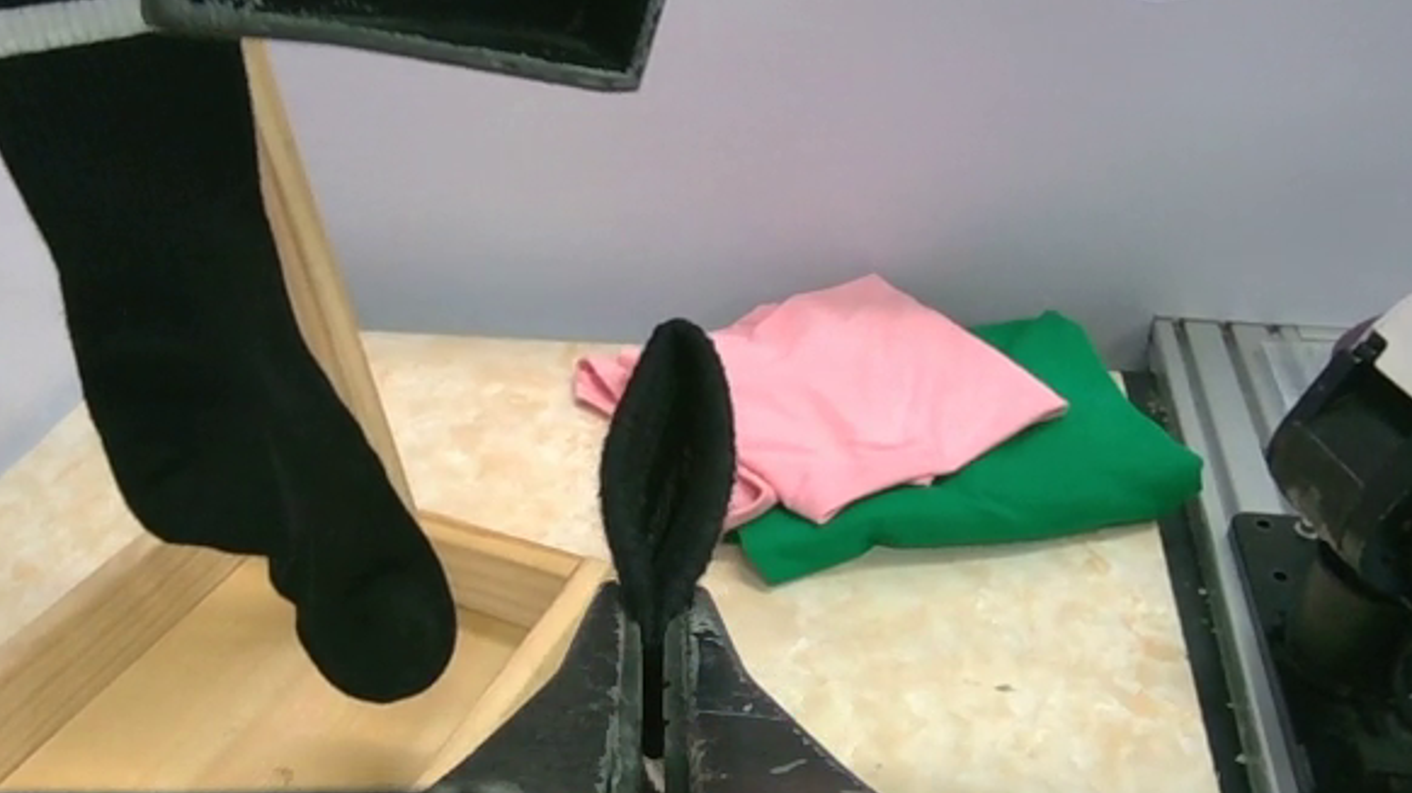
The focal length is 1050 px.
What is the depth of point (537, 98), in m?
0.73
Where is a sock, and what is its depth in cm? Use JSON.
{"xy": [243, 461], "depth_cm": 29.6}
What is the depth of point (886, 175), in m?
0.71
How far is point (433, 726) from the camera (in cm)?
47.9
